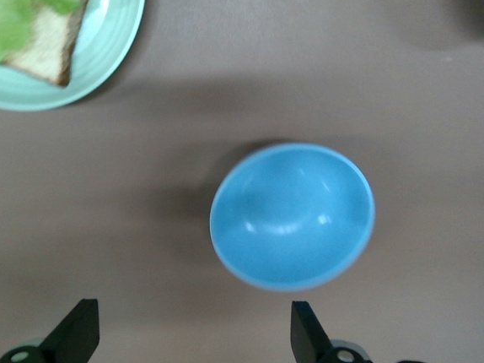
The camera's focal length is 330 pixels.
Q: Would the blue bowl located at (293, 208) make it through a 7 inches-wide passage? Yes or no?
A: Yes
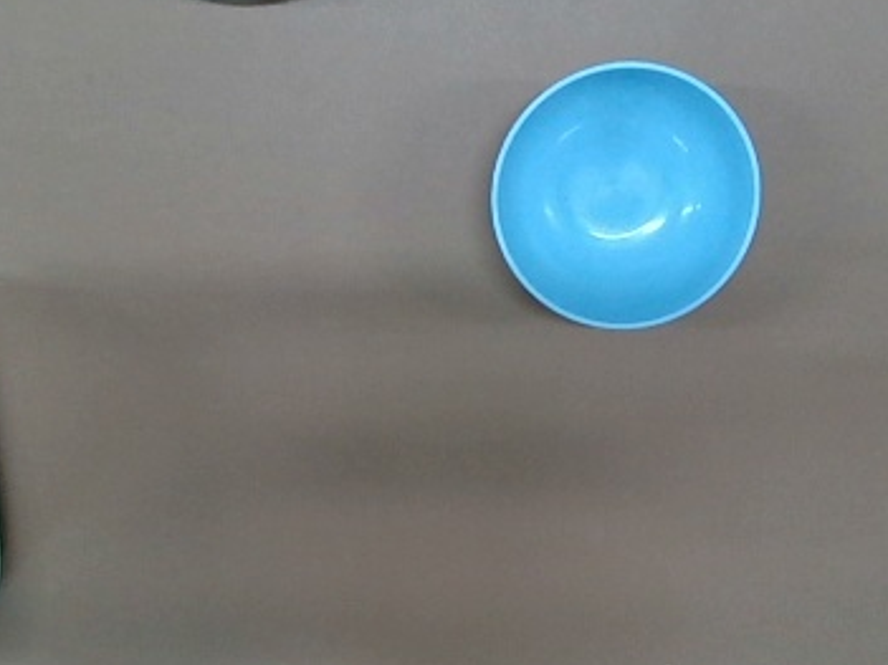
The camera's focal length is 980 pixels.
Q: Would the duller blue bowl located at (628, 170) make it through a 9 inches-wide passage? Yes or no?
A: Yes
